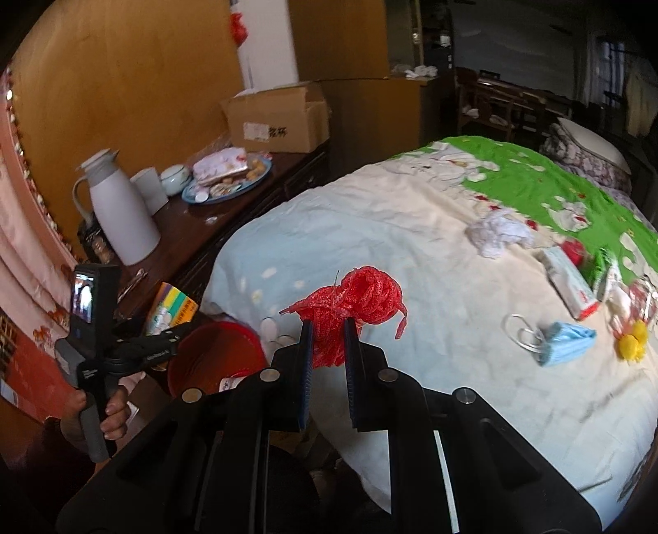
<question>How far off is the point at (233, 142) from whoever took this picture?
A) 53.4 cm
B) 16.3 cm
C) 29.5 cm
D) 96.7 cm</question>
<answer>D)</answer>
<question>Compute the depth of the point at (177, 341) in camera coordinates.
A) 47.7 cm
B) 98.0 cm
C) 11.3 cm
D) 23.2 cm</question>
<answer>D)</answer>
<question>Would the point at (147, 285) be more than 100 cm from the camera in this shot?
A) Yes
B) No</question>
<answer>B)</answer>
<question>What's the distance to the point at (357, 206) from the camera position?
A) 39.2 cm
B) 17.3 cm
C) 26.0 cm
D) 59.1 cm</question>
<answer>A)</answer>
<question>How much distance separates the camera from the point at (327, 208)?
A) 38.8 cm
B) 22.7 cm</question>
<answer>A)</answer>
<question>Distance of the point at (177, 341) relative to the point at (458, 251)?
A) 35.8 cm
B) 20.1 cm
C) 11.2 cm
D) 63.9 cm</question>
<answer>A)</answer>
